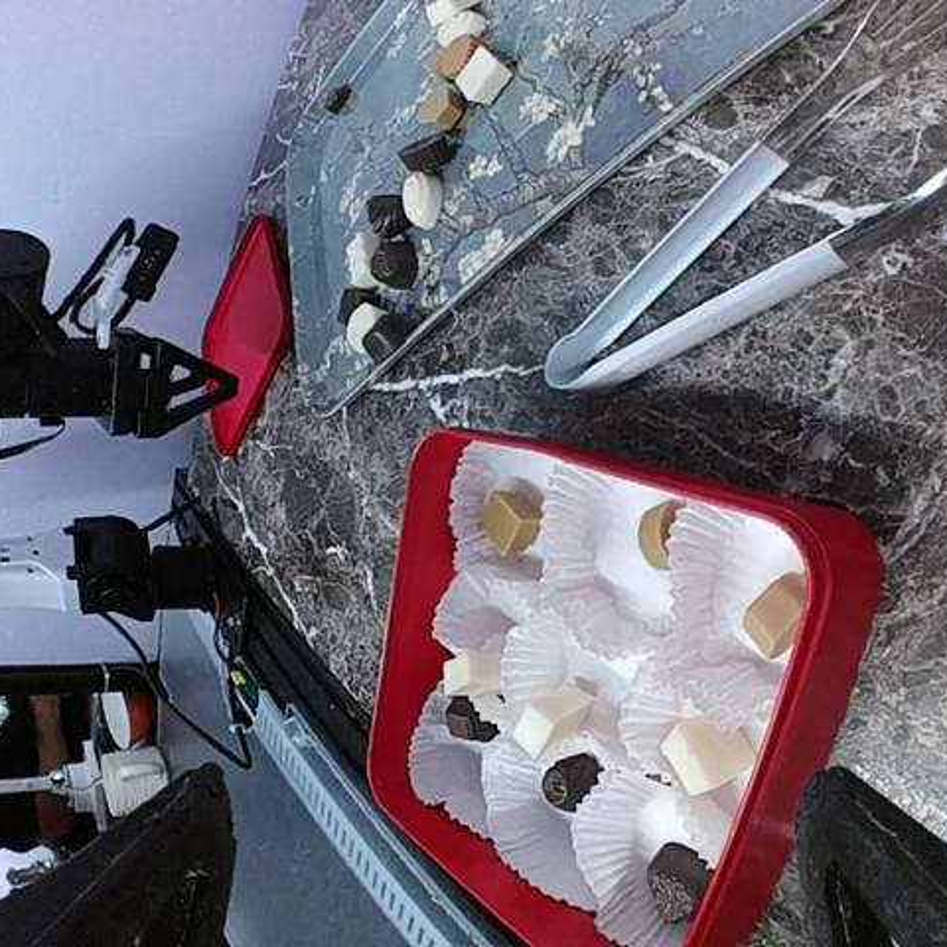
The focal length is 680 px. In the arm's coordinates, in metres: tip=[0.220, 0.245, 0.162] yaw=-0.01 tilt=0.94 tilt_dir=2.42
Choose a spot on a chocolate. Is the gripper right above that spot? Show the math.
Chocolate: at (573, 778)
Where the gripper would land: (790, 698)
Gap right in the image ≈ -0.111 m
Gap up in the image ≈ -0.055 m
Image right, in the arm's axes = (cos(yaw), sin(yaw)) = (cos(-0.01), sin(-0.01)) = (1.000, -0.010)
Image up, in the arm's axes = (-sin(yaw), cos(yaw)) = (0.010, 1.000)
Move = gap right × image right + gap up × image up = -0.111 × (1.000, -0.010) + (-0.055) × (0.010, 1.000) = (-0.112, -0.054) m
Goal = tip + move = (0.220, 0.245) + (-0.112, -0.054) = (0.108, 0.191) m
Length of the move = √((-0.112)² + (-0.054)²) = 0.124 m
Lined up (within 0.02 m)? 0.124 ≥ 0.02, so no
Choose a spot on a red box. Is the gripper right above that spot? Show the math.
Red box: at (835, 543)
Where the gripper would land: (790, 698)
Gap right in the image ≈ 0.009 m
Gap up in the image ≈ 0.042 m
Image right, in the arm's axes = (cos(yaw), sin(yaw)) = (cos(-0.01), sin(-0.01)) = (1.000, -0.010)
Image up, in the arm's axes = (-sin(yaw), cos(yaw)) = (0.010, 1.000)
Move = gap right × image right + gap up × image up = 0.009 × (1.000, -0.010) + 0.042 × (0.010, 1.000) = (0.009, 0.042) m
Goal = tip + move = (0.220, 0.245) + (0.009, 0.042) = (0.229, 0.287) m
Length of the move = √(0.009² + 0.042²) = 0.043 m
Lined up (within 0.02 m)? 0.043 ≥ 0.02, so no
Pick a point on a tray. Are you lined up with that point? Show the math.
Tray: at (612, 73)
Where the gripper would land: (790, 698)
Gap right in the image ≈ -0.082 m
Gap up in the image ≈ 0.263 m
Image right, in the arm's axes = (cos(yaw), sin(yaw)) = (cos(-0.01), sin(-0.01)) = (1.000, -0.010)
Image up, in the arm's axes = (-sin(yaw), cos(yaw)) = (0.010, 1.000)
Move = gap right × image right + gap up × image up = -0.082 × (1.000, -0.010) + 0.263 × (0.010, 1.000) = (-0.079, 0.264) m
Goal = tip + move = (0.220, 0.245) + (-0.079, 0.264) = (0.141, 0.509) m
Length of the move = √((-0.079)² + 0.264²) = 0.276 m
Lined up (within 0.02 m)? 0.276 ≥ 0.02, so no
